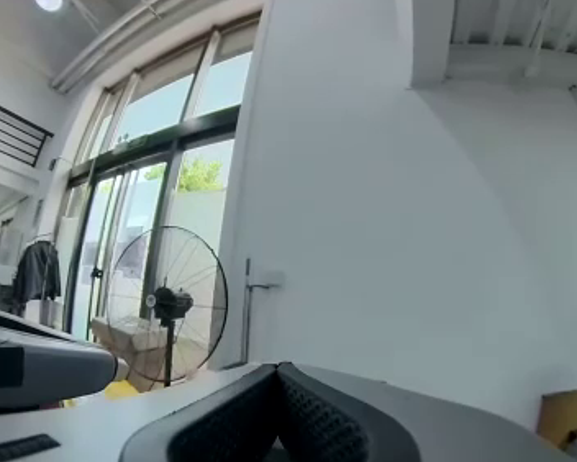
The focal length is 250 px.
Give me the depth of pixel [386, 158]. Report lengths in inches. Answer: 48.1 inches.
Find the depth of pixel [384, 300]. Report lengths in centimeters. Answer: 105.9 centimeters.
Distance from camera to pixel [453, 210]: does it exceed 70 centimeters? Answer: Yep.
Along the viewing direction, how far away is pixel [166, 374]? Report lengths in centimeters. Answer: 106.9 centimeters.
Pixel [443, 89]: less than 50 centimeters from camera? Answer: Nope.
